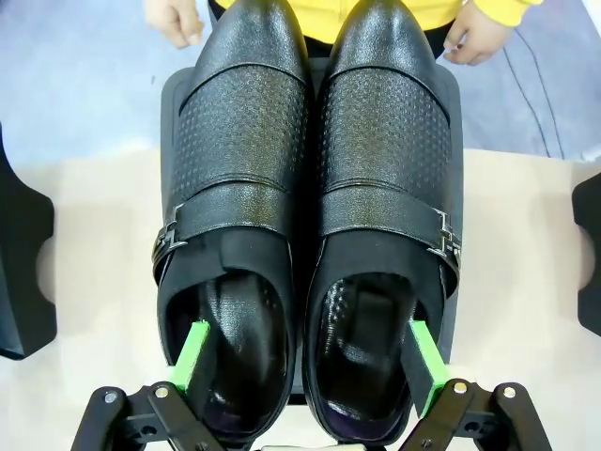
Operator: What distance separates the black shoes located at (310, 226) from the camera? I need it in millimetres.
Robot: 155 millimetres
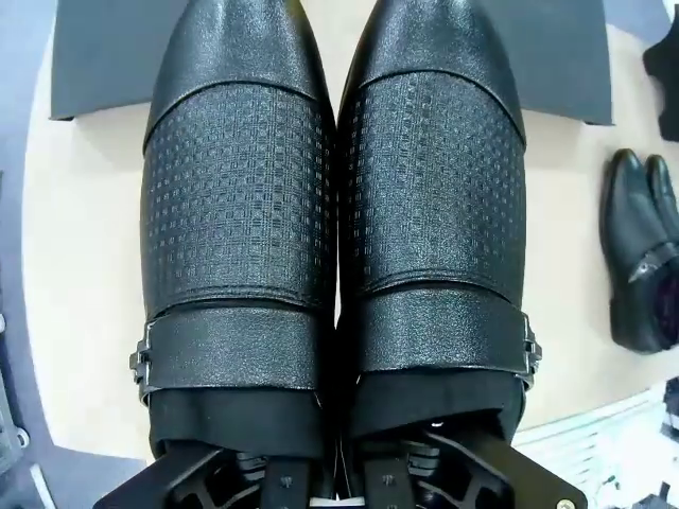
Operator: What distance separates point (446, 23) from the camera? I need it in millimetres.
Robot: 116 millimetres
